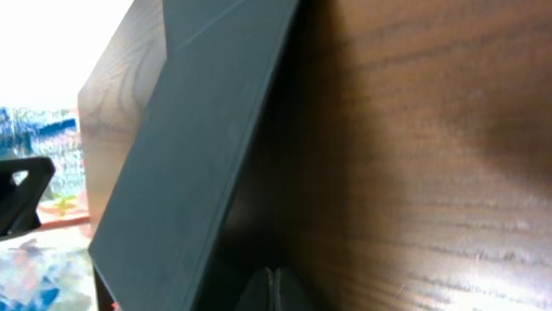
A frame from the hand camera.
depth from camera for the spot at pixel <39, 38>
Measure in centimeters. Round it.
100 cm.
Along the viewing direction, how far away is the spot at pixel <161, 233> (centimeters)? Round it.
16 cm.
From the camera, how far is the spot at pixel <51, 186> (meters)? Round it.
1.09 m.
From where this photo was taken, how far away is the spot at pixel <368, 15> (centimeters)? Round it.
13 cm.
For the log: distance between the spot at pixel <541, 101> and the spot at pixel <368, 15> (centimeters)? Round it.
7 cm.
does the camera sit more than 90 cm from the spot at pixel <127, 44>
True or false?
False.
